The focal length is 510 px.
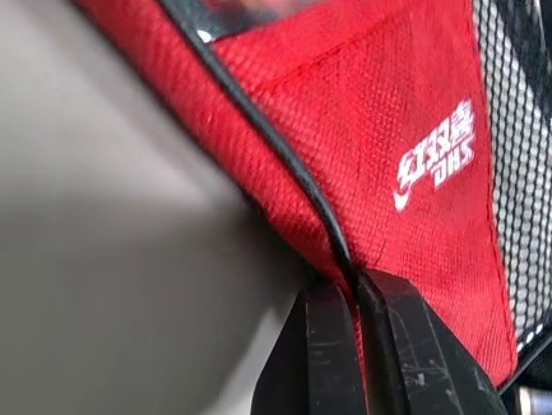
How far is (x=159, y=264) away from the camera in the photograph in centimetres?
8.5

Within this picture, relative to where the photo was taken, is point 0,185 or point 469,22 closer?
point 0,185

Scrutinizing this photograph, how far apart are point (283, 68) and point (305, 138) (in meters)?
0.012

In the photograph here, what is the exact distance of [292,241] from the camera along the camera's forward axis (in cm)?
8.9

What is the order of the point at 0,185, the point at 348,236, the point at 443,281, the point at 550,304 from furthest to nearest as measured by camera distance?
1. the point at 550,304
2. the point at 443,281
3. the point at 348,236
4. the point at 0,185

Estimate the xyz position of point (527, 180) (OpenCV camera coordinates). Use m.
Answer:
(0.082, -0.009, 0.161)

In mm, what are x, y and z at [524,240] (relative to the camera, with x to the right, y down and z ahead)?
(82, 11, 161)

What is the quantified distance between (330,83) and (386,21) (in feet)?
0.087

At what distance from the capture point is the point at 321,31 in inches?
3.50

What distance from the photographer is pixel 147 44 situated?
7.1 centimetres

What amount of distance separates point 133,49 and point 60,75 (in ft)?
0.040

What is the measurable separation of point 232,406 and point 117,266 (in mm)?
37

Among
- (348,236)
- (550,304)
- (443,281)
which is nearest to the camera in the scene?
(348,236)

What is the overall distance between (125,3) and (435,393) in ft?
0.213

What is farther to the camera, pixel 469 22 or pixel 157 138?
pixel 469 22

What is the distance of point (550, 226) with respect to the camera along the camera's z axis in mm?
168

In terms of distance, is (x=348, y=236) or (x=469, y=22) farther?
(x=469, y=22)

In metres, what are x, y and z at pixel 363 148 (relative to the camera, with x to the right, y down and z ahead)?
(0.017, -0.011, 0.098)

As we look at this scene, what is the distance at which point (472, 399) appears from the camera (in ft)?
0.199

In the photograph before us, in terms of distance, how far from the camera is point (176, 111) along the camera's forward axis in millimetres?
77

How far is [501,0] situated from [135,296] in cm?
13.6

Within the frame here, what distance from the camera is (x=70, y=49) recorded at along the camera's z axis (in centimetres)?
7.7

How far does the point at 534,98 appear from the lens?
0.529 ft
